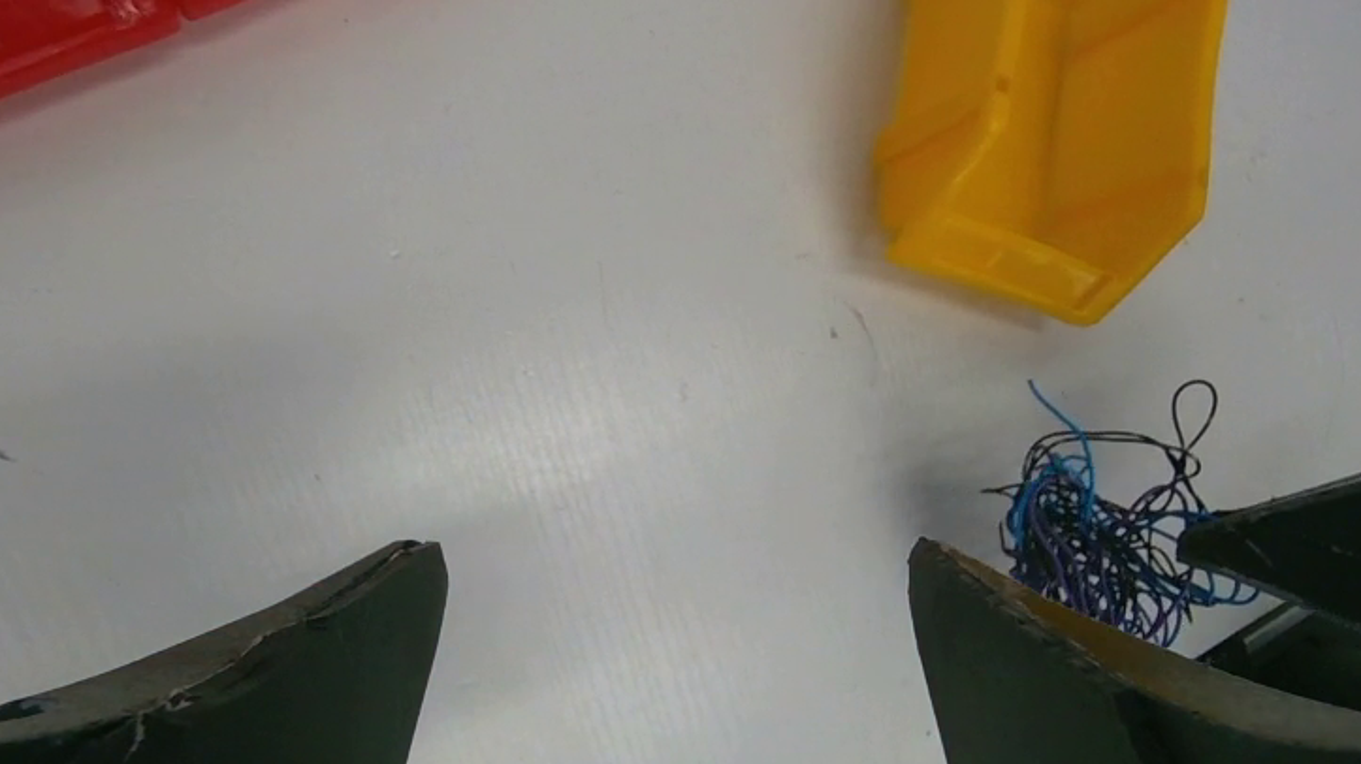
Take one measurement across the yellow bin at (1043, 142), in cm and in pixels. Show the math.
True size ≈ 13.6 cm
Opposite edges: (883, 135), (1207, 168)
Size in the image = √((1207 - 883)² + (168 - 135)²) = 326 px
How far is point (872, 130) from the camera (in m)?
0.367
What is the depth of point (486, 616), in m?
0.300
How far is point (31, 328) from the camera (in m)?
0.247
